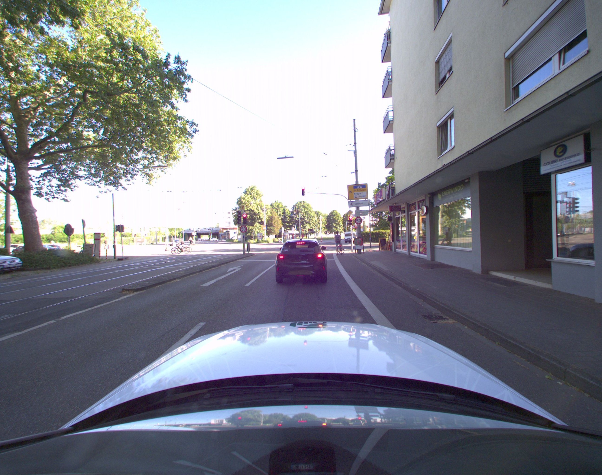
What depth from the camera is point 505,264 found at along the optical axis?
6967mm

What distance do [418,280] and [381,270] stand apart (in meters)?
2.23

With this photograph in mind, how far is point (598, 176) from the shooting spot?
154 inches

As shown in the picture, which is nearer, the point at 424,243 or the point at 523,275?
the point at 523,275

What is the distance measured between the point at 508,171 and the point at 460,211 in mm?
2466

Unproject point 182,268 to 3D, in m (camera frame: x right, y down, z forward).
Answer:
(-6.21, 1.60, 11.38)

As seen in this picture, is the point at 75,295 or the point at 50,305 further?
the point at 75,295

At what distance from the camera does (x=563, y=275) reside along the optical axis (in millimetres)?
4697

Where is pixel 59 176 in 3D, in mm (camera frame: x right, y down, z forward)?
(-18075, -4321, 16544)

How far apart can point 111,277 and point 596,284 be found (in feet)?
45.9

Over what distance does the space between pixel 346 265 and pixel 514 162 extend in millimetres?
7164

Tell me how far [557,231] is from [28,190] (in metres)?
25.4

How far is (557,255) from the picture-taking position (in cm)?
489

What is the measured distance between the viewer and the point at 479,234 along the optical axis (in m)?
7.09

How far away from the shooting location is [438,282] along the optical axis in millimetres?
6248

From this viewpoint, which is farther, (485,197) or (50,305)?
(485,197)

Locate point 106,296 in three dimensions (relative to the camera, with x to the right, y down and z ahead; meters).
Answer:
(-5.24, 1.57, 5.94)

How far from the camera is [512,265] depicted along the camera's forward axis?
6.94 metres

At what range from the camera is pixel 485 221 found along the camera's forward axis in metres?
7.05

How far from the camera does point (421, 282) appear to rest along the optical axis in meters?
6.41

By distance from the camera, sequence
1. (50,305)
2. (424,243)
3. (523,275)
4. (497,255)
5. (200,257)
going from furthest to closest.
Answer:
(200,257)
(424,243)
(497,255)
(523,275)
(50,305)

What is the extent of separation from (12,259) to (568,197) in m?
21.8

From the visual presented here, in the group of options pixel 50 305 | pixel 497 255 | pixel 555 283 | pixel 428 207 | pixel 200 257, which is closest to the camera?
pixel 555 283
